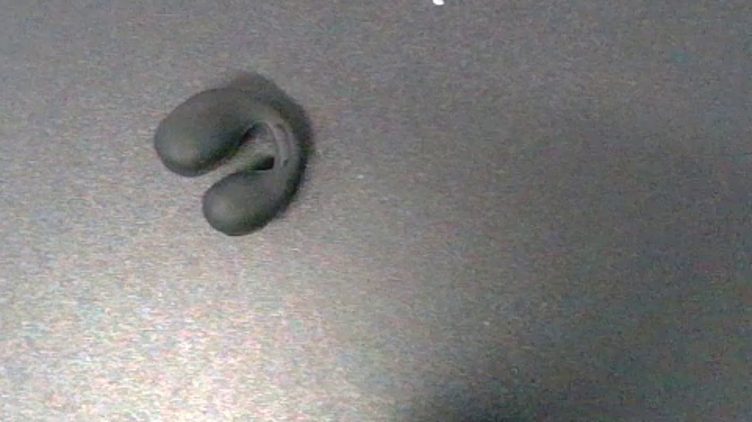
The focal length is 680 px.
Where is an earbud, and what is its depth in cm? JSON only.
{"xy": [202, 132], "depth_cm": 11.9}
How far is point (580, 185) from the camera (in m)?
0.119
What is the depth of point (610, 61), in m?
0.120
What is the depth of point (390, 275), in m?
0.124
